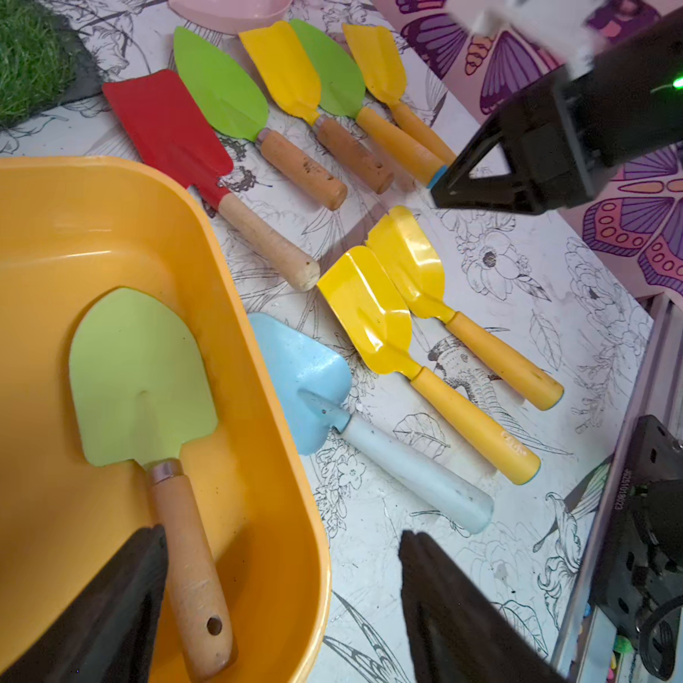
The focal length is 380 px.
Prompt: On which side of the gripper's jaws does the blue shovel at (x=301, y=378) appear in the photo, left or right?
Response: Right.

Prompt: Would the fingertips stop short of being level with the blue shovel at (x=301, y=378) if the gripper moved 6 cm the way it points? Write 1 for yes and 0 for no.
Response: 1

